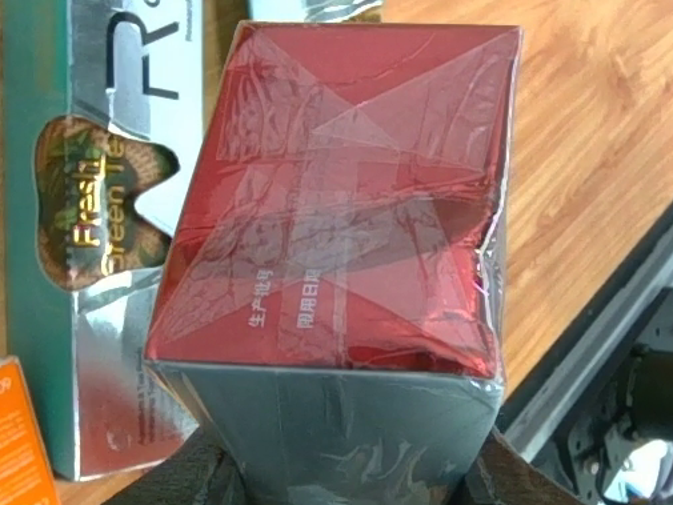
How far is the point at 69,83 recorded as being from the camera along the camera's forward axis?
0.791 ft

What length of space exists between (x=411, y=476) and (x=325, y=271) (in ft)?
0.096

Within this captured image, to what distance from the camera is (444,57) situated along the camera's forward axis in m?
0.103

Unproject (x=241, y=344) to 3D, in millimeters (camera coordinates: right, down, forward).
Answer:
(-9, 9, 84)

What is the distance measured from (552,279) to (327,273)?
1.513 feet

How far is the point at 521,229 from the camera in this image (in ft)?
1.646

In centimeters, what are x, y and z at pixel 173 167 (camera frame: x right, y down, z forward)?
(-5.0, -2.6, 26.7)

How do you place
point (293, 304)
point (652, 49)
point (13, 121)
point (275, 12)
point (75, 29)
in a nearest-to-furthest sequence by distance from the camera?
point (293, 304) → point (75, 29) → point (13, 121) → point (275, 12) → point (652, 49)

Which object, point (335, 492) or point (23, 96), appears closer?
point (335, 492)

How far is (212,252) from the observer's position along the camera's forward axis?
0.295ft

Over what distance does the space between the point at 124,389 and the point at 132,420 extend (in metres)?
0.010

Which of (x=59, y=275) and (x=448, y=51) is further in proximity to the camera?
(x=59, y=275)

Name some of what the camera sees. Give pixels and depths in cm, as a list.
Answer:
- box (344,209): 9.1 cm

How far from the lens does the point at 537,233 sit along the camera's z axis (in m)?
0.516

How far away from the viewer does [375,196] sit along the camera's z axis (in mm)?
92

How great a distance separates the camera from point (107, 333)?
0.249m

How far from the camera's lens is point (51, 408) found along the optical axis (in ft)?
0.820
